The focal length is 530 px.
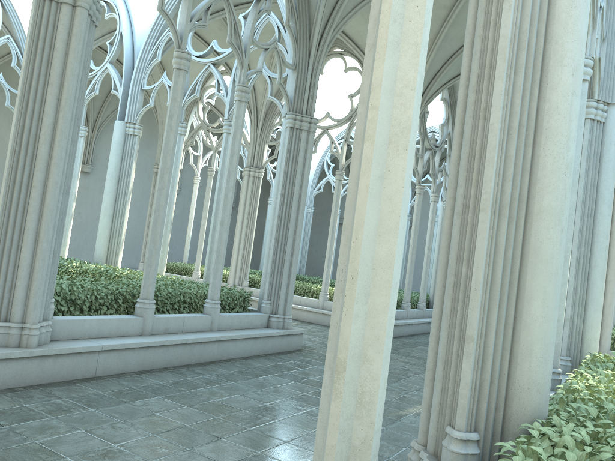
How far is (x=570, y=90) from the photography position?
2853 mm

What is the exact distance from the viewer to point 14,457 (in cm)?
356

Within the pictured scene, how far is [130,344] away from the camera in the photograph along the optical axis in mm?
6137

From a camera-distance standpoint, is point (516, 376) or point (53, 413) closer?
point (516, 376)

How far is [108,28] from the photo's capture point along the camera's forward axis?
1422 cm

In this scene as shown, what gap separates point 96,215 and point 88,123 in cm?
352

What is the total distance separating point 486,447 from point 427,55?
11.2 meters

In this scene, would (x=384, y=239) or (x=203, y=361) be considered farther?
(x=203, y=361)

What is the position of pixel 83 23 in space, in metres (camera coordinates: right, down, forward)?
(-2.29, -2.12, 5.45)

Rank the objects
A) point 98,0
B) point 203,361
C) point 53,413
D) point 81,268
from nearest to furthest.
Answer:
1. point 53,413
2. point 98,0
3. point 203,361
4. point 81,268

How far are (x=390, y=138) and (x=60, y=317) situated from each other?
538cm

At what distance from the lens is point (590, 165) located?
6766mm

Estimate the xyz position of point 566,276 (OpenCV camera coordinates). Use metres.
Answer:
(2.66, 0.47, 5.47)

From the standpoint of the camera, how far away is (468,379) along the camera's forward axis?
2.71m

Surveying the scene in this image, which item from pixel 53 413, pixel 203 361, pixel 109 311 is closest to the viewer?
pixel 53 413

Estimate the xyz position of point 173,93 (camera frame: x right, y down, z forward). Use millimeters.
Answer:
(-1737, -1776, 6923)

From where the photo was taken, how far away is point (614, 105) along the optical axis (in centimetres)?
683

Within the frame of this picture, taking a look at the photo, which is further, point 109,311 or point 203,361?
point 203,361

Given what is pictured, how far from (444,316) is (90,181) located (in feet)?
64.6

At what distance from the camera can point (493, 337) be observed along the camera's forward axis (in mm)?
2741

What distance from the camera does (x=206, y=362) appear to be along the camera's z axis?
24.0 feet

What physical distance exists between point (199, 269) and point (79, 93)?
11186 millimetres

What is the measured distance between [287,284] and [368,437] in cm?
767
